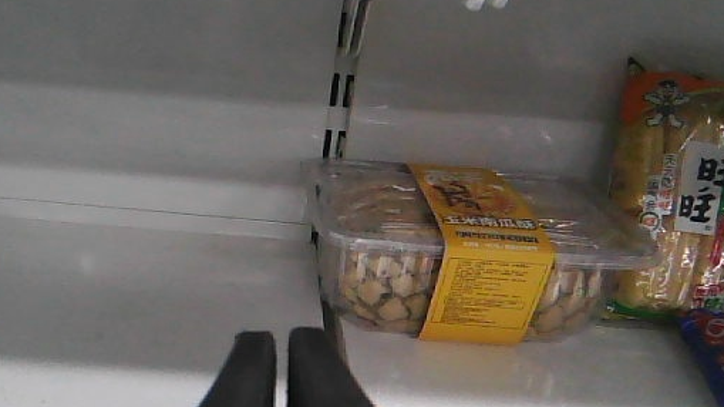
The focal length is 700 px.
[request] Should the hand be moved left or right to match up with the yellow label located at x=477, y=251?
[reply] It's right for the yellow label located at x=477, y=251.
